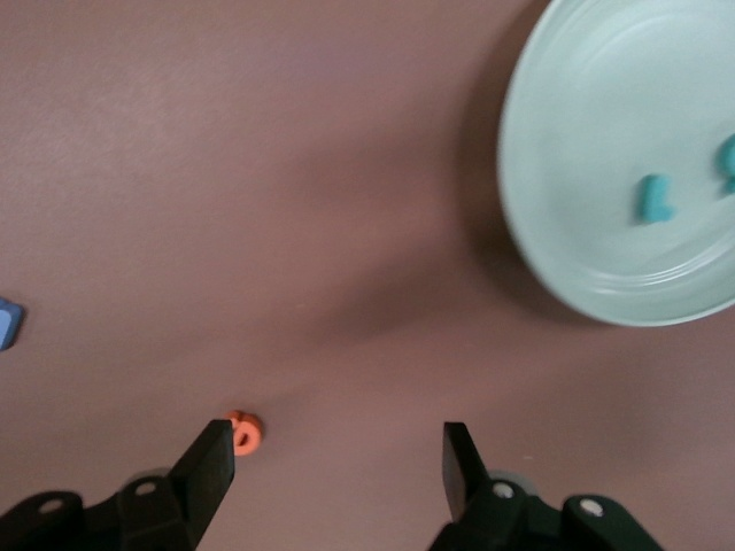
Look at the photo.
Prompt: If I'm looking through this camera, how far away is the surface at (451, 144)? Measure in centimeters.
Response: The depth of the surface at (451, 144) is 22.8 centimeters.

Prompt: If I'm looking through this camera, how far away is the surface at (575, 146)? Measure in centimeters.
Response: The depth of the surface at (575, 146) is 23.1 centimeters.

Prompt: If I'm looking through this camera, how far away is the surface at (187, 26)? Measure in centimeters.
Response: The depth of the surface at (187, 26) is 20.1 centimeters.

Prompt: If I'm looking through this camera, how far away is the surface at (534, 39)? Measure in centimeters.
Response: The depth of the surface at (534, 39) is 19.3 centimeters.

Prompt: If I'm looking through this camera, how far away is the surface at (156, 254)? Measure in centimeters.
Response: The depth of the surface at (156, 254) is 23.2 centimeters.

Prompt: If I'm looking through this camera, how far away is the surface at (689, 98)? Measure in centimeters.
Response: The depth of the surface at (689, 98) is 23.0 centimeters.

